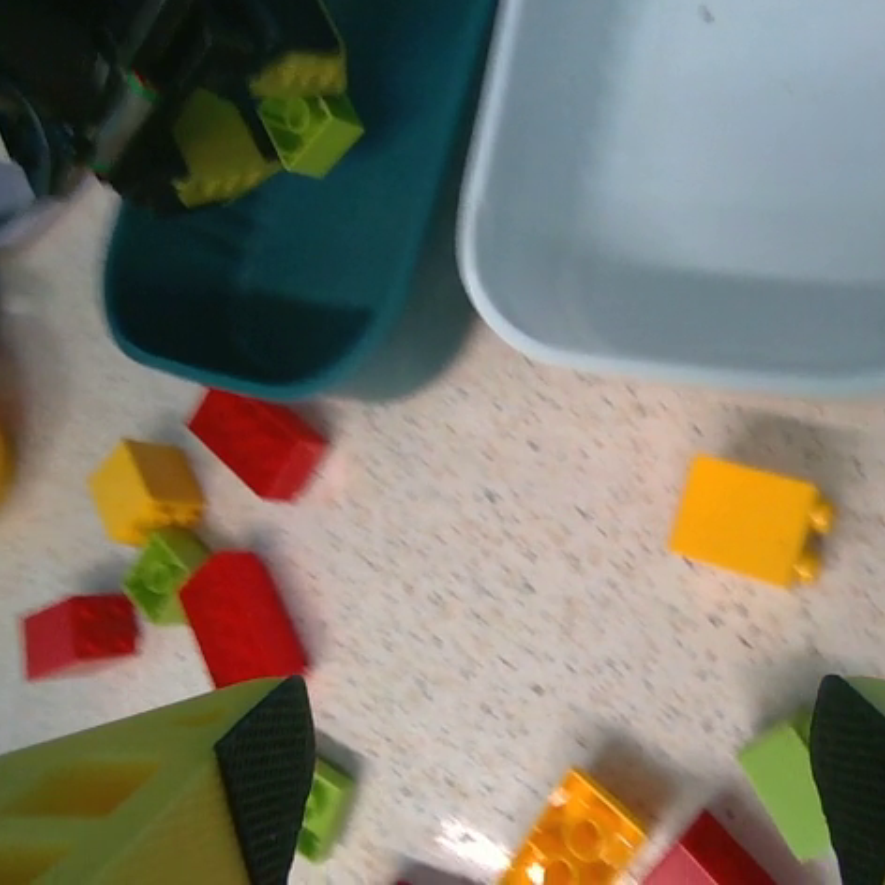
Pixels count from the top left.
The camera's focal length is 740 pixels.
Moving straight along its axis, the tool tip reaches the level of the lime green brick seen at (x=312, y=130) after 24.7 cm.
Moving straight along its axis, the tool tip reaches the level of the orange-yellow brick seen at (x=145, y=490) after 21.6 cm.
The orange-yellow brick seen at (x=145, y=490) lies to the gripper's left.
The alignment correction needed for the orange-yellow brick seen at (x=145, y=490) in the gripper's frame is 18.5 cm to the left and 9.2 cm down.
